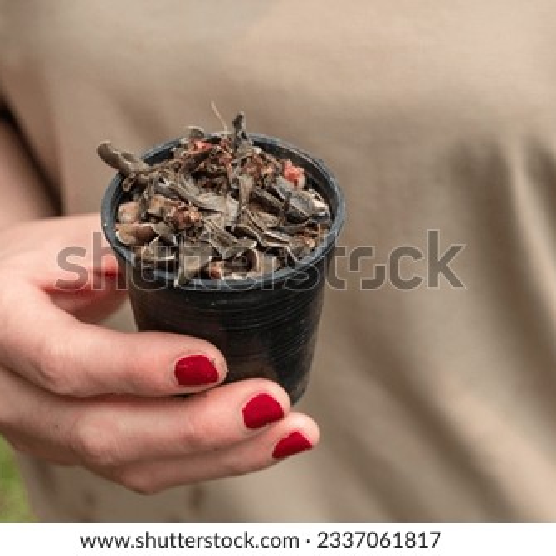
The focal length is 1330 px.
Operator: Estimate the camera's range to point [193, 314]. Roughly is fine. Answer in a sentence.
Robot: I'd estimate 382 millimeters.
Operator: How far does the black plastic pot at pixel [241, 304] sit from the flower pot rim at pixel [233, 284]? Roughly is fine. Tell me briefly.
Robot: roughly 11 millimeters
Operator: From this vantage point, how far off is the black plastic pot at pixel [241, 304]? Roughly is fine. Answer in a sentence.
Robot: The depth is 378 millimeters.
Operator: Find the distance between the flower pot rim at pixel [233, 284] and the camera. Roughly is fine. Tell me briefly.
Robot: Close to 368 millimeters.
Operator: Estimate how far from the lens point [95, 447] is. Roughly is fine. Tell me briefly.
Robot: Maybe 419 millimeters.
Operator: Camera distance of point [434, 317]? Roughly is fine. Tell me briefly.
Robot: Maybe 460 millimeters.
